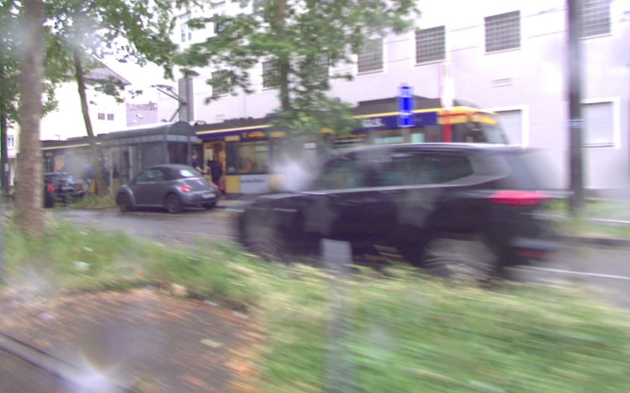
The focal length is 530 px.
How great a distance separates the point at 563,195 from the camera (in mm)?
5563

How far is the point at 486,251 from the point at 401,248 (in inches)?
36.6

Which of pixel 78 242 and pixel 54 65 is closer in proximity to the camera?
pixel 78 242

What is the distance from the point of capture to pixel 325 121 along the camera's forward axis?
513 inches

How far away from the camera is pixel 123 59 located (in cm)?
2322

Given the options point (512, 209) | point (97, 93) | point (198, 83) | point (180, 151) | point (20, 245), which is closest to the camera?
point (512, 209)

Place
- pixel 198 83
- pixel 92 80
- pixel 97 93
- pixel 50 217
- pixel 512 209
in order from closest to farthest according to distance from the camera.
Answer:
pixel 512 209
pixel 50 217
pixel 92 80
pixel 97 93
pixel 198 83

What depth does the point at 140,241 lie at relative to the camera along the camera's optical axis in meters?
6.70

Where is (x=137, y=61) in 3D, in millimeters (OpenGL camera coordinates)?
(-8141, 6007, -23535)

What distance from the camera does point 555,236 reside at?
5.67 metres

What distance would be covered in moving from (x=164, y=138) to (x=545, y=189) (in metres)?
15.6

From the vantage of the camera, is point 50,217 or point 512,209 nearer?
point 512,209

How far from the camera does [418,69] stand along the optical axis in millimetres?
24016

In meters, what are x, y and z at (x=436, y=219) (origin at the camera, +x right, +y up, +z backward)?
(1.33, -0.24, -6.09)

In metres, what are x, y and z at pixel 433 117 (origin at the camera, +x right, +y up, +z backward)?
(3.34, 2.21, -15.48)

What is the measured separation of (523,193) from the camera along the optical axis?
586cm

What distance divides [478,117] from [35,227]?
1187 centimetres

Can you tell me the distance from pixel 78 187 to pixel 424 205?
453cm

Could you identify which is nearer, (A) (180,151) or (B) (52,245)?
(B) (52,245)

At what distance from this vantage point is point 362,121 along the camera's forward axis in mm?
14085

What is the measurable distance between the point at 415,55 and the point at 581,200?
1968cm

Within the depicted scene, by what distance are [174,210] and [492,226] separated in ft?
38.3

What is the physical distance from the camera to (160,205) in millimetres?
16367
